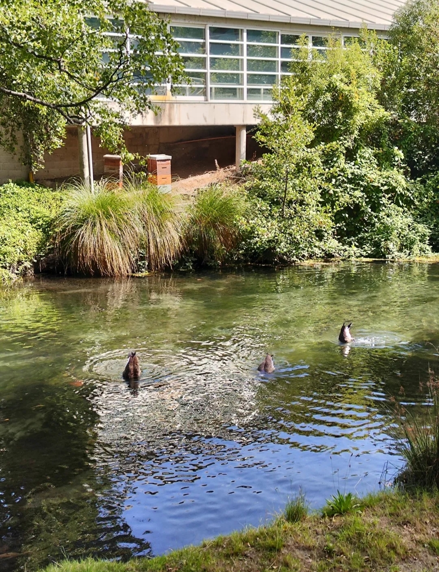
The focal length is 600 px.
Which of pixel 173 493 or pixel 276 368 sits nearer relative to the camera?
pixel 173 493

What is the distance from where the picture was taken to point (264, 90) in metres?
19.3

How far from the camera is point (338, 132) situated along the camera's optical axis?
632 inches

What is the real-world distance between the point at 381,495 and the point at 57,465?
9.13ft

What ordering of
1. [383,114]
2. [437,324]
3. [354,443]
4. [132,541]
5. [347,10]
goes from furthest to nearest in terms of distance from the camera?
1. [347,10]
2. [383,114]
3. [437,324]
4. [354,443]
5. [132,541]

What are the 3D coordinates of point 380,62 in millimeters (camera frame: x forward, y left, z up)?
(17266, -4620, 6424)

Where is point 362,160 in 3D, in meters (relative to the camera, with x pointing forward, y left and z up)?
(16.33, -3.88, 3.40)

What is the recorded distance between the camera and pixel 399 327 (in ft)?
30.4

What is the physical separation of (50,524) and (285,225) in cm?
1051

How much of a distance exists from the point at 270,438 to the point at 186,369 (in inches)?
85.7

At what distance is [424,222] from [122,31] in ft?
36.4

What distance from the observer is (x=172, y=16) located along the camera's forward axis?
17578mm

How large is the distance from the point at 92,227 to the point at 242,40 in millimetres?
9553

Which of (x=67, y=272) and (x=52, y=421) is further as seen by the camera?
(x=67, y=272)

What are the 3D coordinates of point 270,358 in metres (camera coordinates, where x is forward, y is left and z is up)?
(7.54, -0.63, -0.91)

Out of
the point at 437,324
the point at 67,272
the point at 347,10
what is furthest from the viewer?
the point at 347,10

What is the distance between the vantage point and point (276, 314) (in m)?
10.2

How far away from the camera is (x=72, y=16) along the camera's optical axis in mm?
8523

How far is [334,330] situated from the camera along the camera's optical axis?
30.0 ft

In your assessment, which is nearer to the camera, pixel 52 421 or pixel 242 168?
pixel 52 421

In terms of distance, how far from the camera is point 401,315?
9898mm

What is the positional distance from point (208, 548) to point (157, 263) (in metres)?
10.2

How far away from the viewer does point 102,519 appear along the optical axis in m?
4.40
